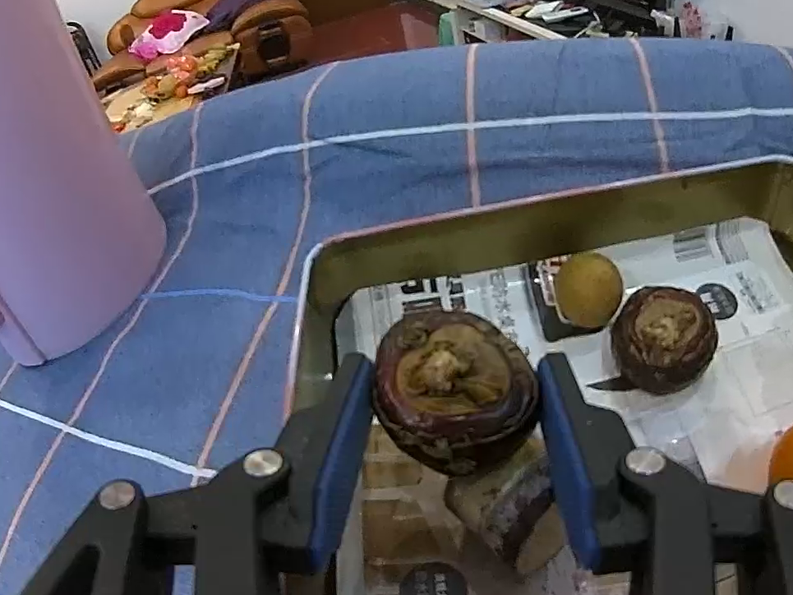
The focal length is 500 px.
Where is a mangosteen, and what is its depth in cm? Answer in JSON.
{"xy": [457, 398], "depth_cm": 10.3}
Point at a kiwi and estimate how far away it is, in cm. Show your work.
Location: (589, 284)
Opposite edges: (583, 253), (596, 328)
Size in the image = √((596 - 583)² + (328 - 253)²) = 76 px
Physical size ≈ 2.7 cm
Distance = focal length · physical size / size in the image = 500 · 2.7 / 76 = 17.8 cm
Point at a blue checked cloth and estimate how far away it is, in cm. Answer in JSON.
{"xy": [178, 380], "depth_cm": 18.8}
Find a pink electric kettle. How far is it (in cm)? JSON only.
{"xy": [59, 217], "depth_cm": 19.5}
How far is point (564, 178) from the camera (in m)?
0.226
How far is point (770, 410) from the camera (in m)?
0.141
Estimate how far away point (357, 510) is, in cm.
13.8
